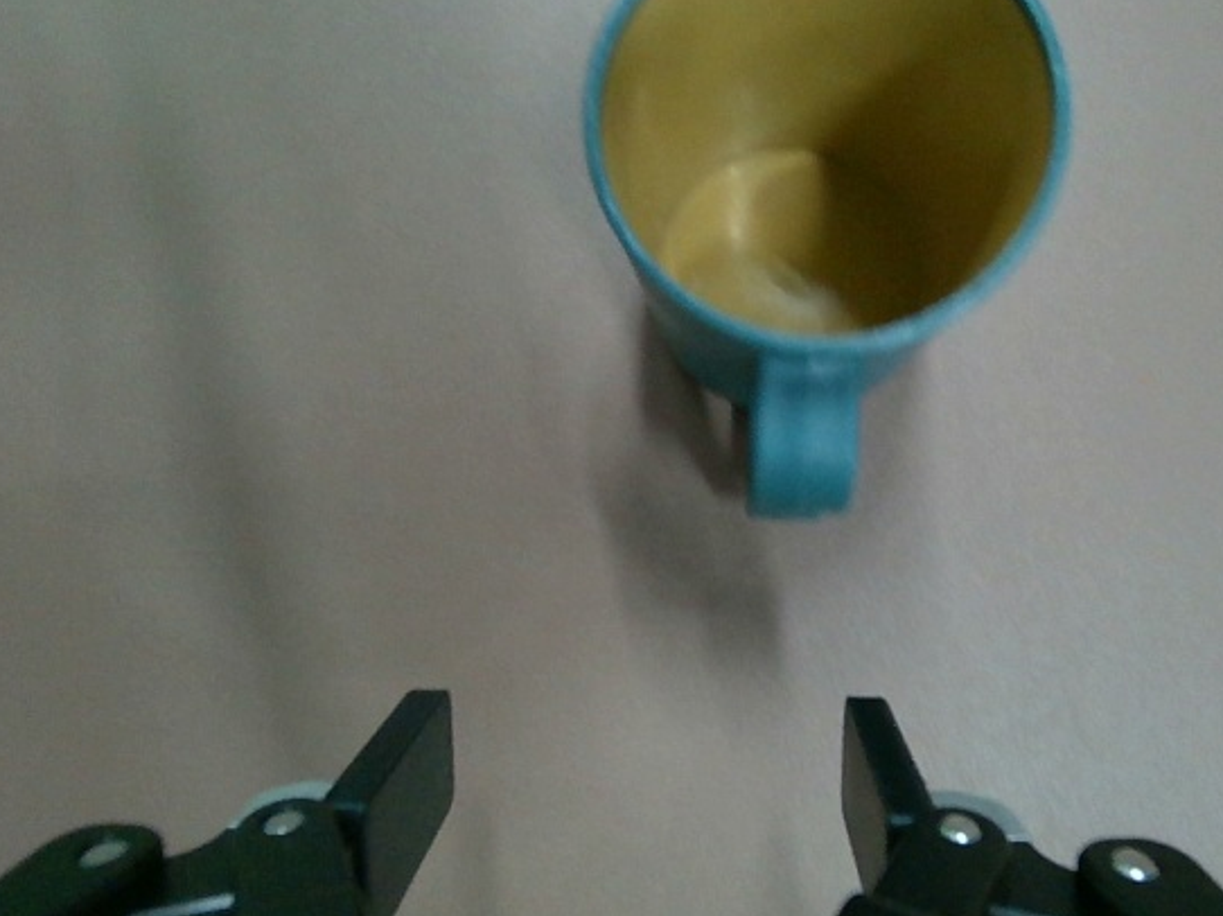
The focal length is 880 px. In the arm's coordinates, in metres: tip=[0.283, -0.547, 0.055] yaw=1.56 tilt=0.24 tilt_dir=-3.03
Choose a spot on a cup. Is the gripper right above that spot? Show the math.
Cup: pixel (826, 109)
Where the gripper would land: (670, 705)
Offset right in the picture ≈ 0.043 m
Offset up in the picture ≈ 0.147 m
Picture right, in the arm's axes = (cos(yaw), sin(yaw)) = (cos(1.56), sin(1.56)) = (0.011, 1.000)
Picture up, in the arm's axes = (-sin(yaw), cos(yaw)) = (-1.000, 0.011)
Move = offset right × picture right + offset up × picture up = 0.043 × (0.011, 1.000) + 0.147 × (-1.000, 0.011) = (-0.147, 0.045) m
Goal = tip + move = (0.283, -0.547) + (-0.147, 0.045) = (0.136, -0.502) m
Length of the move = √((-0.147)² + 0.045²) = 0.154 m
Lined up (within 0.02 m)? 0.154 ≥ 0.02, so no
